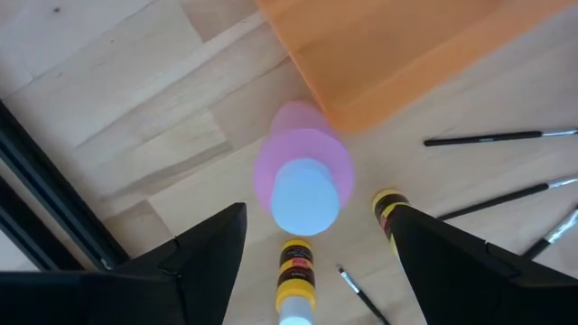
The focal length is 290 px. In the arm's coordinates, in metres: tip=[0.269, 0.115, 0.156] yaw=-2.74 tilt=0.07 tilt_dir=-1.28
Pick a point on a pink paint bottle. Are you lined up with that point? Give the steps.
Pink paint bottle: pixel (302, 171)
Spot straight below the gripper: (317, 210)
Gap right in the picture ~ -0.006 m
Gap up in the picture ~ 0.014 m
Picture right, in the arm's axes = (cos(yaw), sin(yaw)) = (cos(-2.74), sin(-2.74)) = (-0.920, -0.391)
Picture up, in the arm's axes = (-sin(yaw), cos(yaw)) = (0.391, -0.920)
Move = gap right * picture right + gap up * picture up = -0.006 * (-0.920, -0.391) + 0.014 * (0.391, -0.920) = (0.011, -0.011) m
New position = tip + move = (0.269, 0.115) + (0.011, -0.011) = (0.280, 0.104) m
Length of the move = sqrt(0.011**2 + (-0.011)**2) = 0.016 m
Lined up (within 0.02 m)? 0.016 < 0.02, so yes
